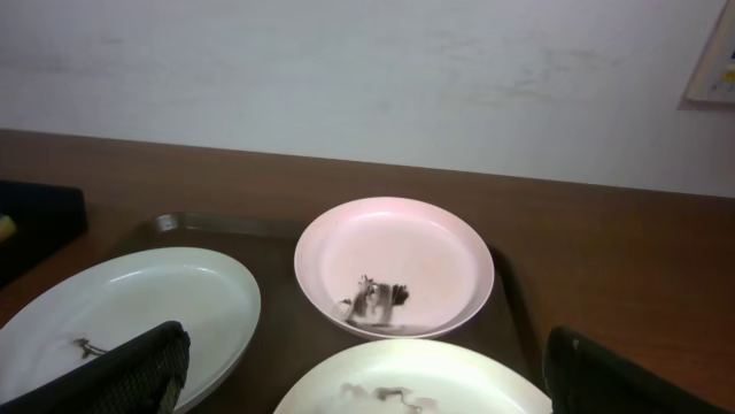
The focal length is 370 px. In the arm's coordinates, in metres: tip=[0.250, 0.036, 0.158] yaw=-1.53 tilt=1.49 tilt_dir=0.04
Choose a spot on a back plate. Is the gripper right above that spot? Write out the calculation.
Back plate: pixel (393, 263)
Spot straight below the gripper: below the image
Offset right in the image ≈ 0.032 m
Offset up in the image ≈ 0.235 m
Image right, in the arm's axes = (cos(yaw), sin(yaw)) = (cos(-1.53), sin(-1.53)) = (0.041, -0.999)
Image up, in the arm's axes = (-sin(yaw), cos(yaw)) = (0.999, 0.041)
Move = offset right × image right + offset up × image up = 0.032 × (0.041, -0.999) + 0.235 × (0.999, 0.041) = (0.236, -0.022) m
Target = tip + move = (0.250, 0.036) + (0.236, -0.022) = (0.486, 0.014) m
Length of the move = √(0.236² + (-0.022)²) = 0.237 m
Lined up (within 0.02 m)? 0.237 ≥ 0.02, so no
